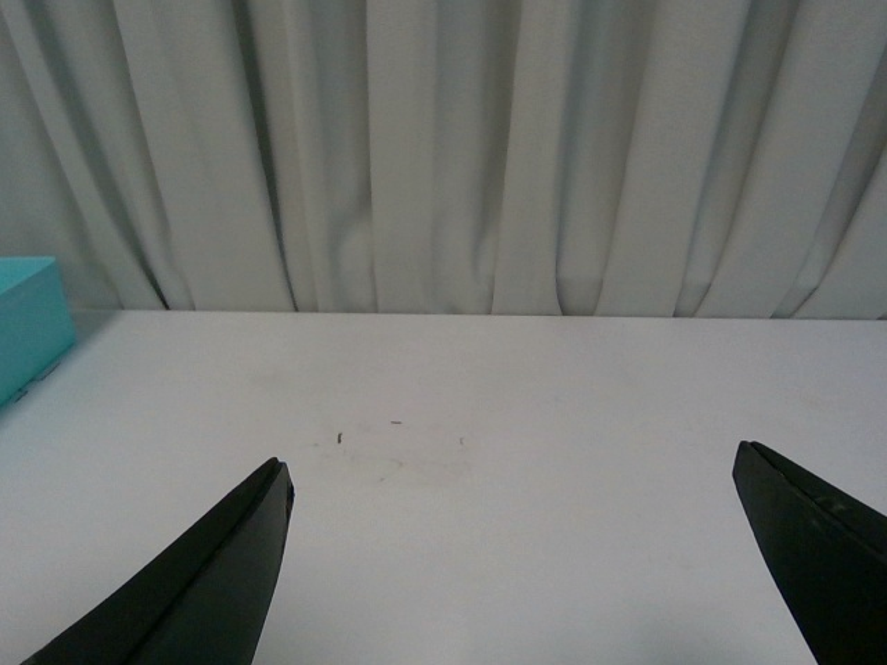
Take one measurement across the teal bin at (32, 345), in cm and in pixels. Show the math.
Physical size ≈ 12.4 cm
Edges: (37, 258), (37, 377)
Size in pixels = 377 − 258 = 119 px
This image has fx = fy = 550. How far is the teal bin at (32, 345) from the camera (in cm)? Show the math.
Depth = focal length × physical size ÷ size in pixels = 550 × 12.4 ÷ 119 = 57.3 cm
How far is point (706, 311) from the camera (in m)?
0.650
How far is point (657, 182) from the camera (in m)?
0.558
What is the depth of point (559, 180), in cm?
55.9
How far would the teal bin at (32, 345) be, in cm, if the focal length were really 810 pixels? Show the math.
Depth = focal length × physical size ÷ size in pixels = 810 × 12.4 ÷ 119 = 84.4 cm
